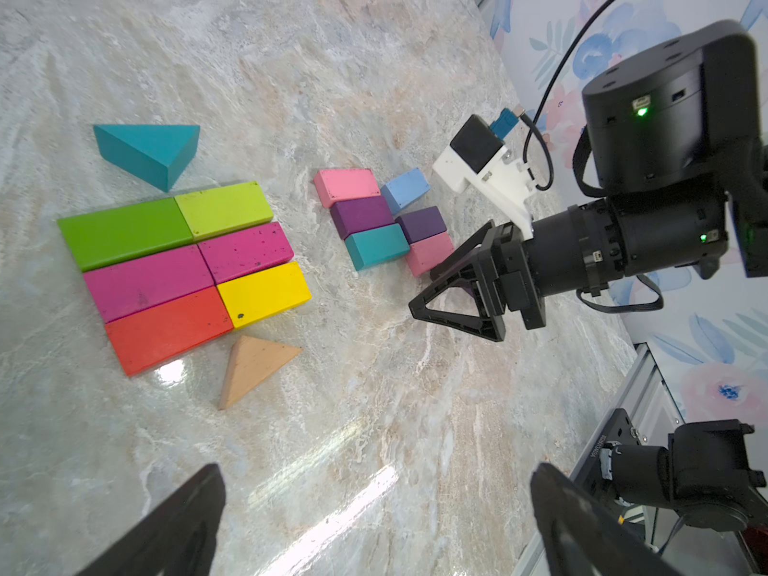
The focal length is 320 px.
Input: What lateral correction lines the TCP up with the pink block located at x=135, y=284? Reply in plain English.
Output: The side offset from the fingertips to the pink block located at x=135, y=284 works out to 14.3 cm to the left.
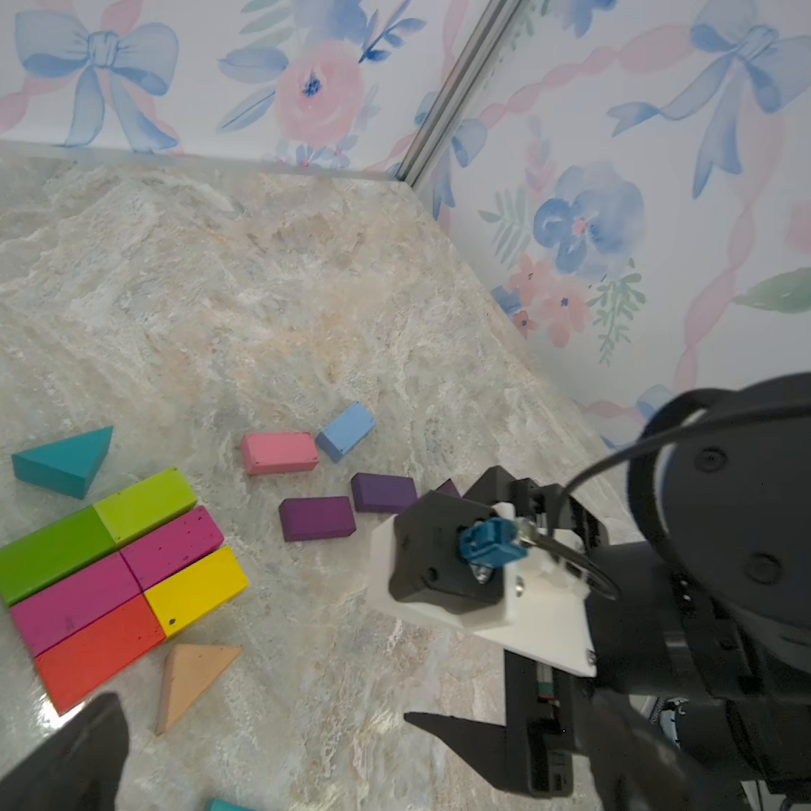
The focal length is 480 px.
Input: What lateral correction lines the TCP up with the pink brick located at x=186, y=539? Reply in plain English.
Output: The side offset from the fingertips to the pink brick located at x=186, y=539 works out to 11.5 cm to the left.
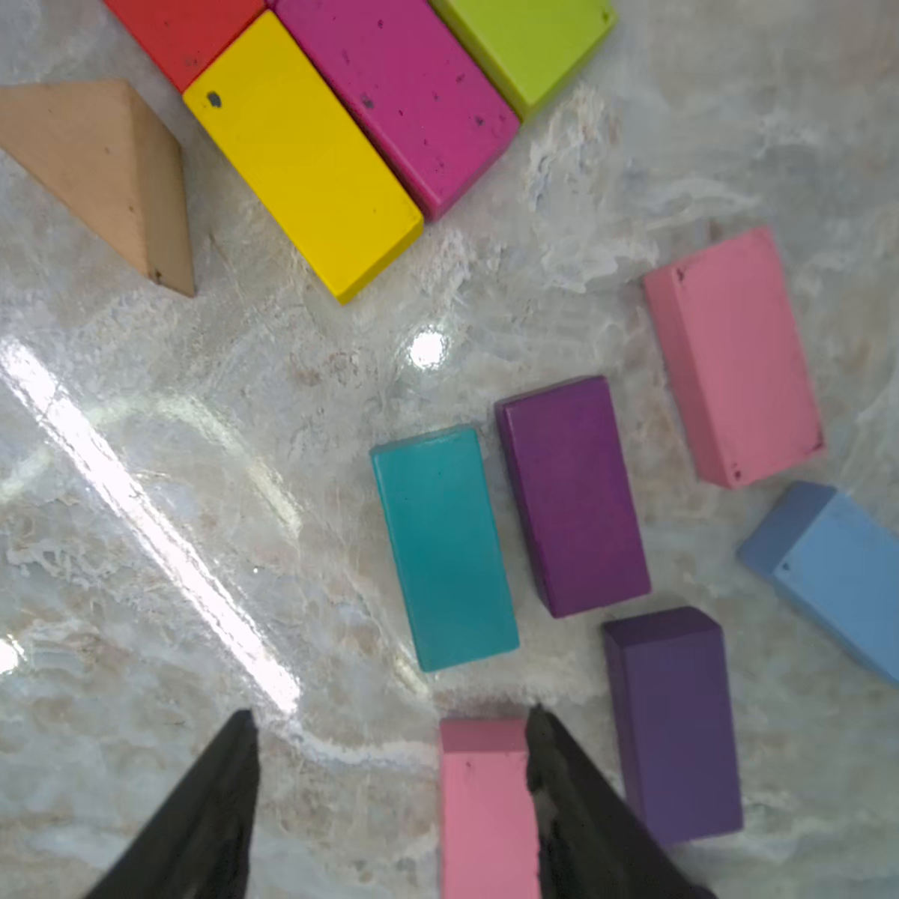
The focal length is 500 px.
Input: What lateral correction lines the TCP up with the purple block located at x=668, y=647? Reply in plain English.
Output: The side offset from the fingertips to the purple block located at x=668, y=647 works out to 7.7 cm to the right.
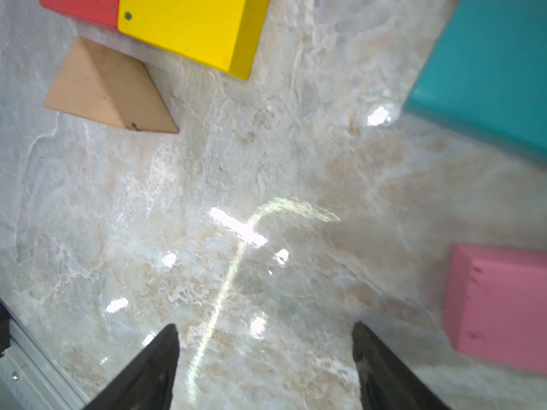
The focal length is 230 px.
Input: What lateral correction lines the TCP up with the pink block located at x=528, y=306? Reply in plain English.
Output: The side offset from the fingertips to the pink block located at x=528, y=306 works out to 7.1 cm to the right.
